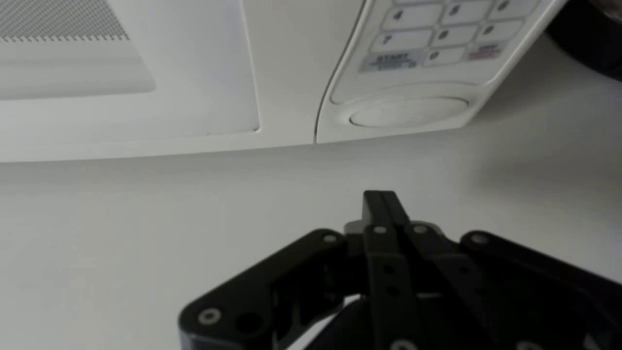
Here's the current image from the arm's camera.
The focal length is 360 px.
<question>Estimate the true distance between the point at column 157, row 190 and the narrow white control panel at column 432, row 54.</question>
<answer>17.6 centimeters.</answer>
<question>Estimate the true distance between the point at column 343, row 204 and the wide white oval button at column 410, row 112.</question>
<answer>7.1 centimeters.</answer>
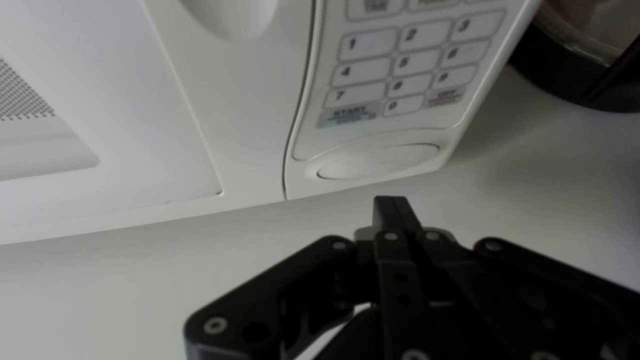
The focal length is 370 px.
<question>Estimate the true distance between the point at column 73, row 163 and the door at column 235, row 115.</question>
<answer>7.2 centimeters.</answer>
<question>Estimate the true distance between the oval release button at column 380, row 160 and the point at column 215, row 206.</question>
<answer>8.9 centimeters.</answer>
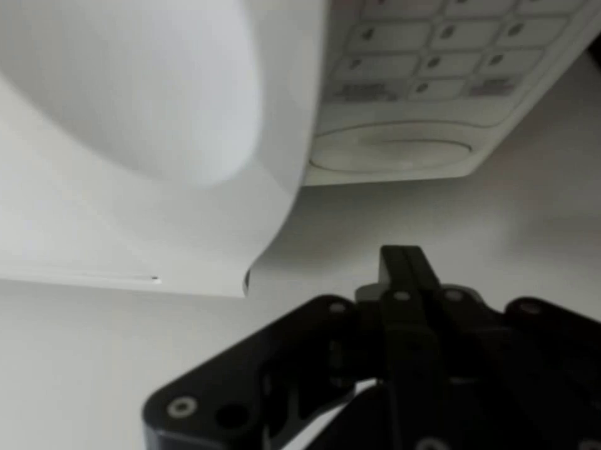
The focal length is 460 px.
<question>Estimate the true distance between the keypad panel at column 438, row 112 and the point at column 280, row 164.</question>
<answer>7.5 centimeters.</answer>
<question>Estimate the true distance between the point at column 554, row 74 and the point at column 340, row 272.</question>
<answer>11.9 centimeters.</answer>
